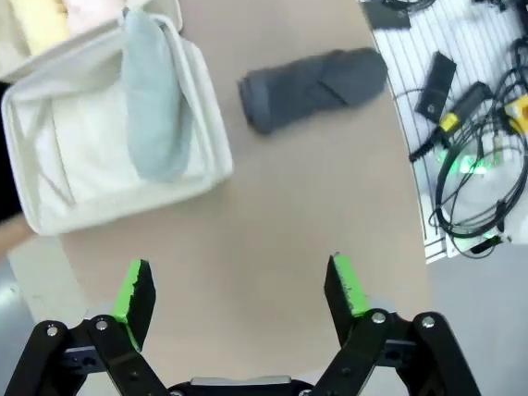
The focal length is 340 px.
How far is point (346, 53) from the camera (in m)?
0.413
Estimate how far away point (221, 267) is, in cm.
51.3
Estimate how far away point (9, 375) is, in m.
1.607
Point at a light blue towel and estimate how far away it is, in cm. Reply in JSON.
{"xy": [159, 111], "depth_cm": 38.7}
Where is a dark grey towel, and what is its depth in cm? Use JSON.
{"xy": [339, 79], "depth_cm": 40.2}
